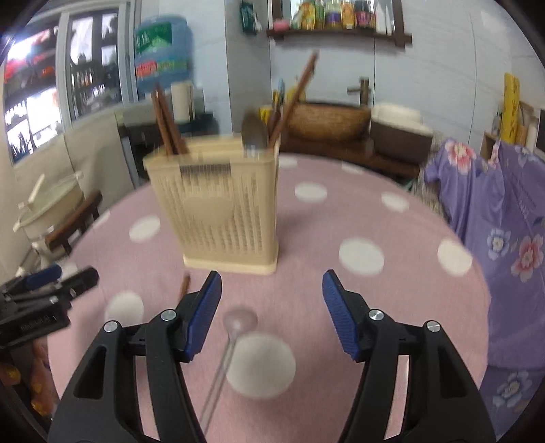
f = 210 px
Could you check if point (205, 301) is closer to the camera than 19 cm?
Yep.
